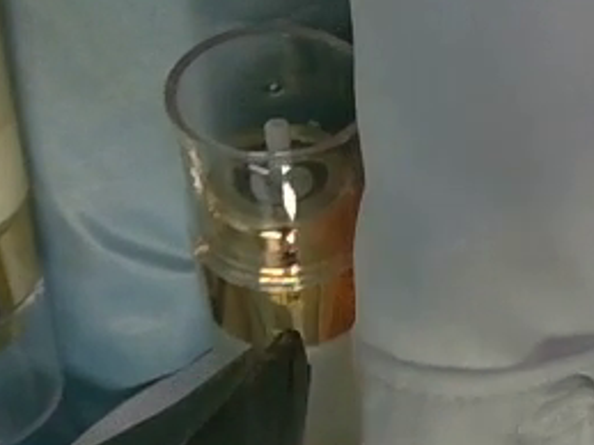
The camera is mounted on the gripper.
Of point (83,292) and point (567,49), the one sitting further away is point (83,292).
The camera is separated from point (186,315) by 0.215 m.
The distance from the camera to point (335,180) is 0.160 m.
